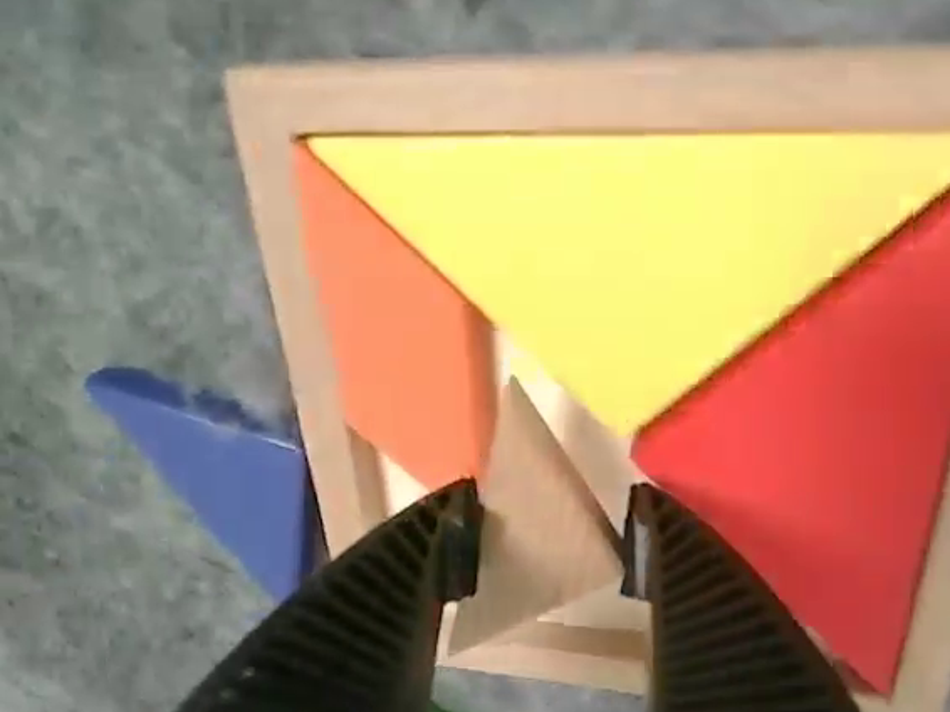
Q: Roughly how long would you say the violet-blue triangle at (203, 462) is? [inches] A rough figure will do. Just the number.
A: 2
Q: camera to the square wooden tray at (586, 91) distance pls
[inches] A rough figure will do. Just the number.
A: 4
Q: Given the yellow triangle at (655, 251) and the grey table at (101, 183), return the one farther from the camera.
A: grey table
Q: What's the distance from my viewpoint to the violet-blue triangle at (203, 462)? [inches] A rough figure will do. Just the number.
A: 6
